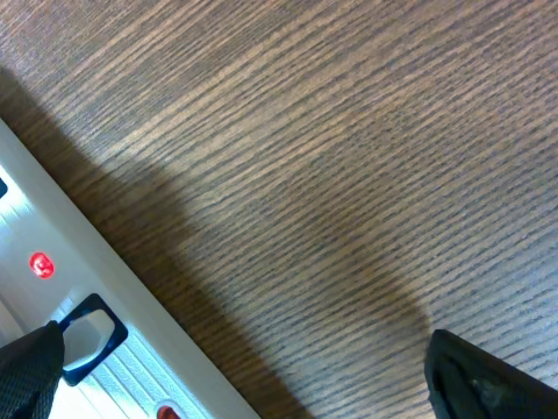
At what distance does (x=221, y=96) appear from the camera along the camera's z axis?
0.107 m

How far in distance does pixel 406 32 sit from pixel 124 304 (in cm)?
10.3

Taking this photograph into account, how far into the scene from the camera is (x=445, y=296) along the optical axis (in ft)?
0.336

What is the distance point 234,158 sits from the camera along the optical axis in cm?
10.8

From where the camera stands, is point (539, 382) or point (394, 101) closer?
point (539, 382)

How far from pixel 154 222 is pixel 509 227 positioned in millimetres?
97

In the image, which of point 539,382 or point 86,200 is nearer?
point 539,382

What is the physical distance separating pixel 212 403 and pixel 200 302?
0.092 feet

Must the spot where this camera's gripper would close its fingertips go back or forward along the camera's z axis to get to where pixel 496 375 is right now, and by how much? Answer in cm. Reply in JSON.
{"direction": "back", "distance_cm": 2.1}

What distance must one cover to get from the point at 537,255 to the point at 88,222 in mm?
126

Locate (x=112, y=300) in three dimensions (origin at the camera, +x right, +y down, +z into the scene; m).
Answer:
(-0.045, 0.025, 0.098)

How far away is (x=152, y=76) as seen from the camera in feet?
0.361

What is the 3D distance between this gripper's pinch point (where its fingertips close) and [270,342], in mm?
18

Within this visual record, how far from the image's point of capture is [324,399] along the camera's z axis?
0.109 metres

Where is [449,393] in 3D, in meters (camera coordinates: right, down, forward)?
(0.038, 0.042, 0.089)

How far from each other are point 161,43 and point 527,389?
11.8 centimetres

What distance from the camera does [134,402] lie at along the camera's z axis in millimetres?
94

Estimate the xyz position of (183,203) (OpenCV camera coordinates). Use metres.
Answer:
(-0.029, -0.002, 0.111)

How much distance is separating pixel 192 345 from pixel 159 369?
0.015 m

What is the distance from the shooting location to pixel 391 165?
4.02 inches

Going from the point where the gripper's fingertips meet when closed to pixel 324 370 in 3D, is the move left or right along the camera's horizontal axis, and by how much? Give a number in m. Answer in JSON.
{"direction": "right", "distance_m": 0.022}

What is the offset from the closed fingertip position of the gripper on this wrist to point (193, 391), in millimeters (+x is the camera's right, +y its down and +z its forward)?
(-13, 12, 1)

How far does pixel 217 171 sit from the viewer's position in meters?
0.109

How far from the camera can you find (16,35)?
116 mm
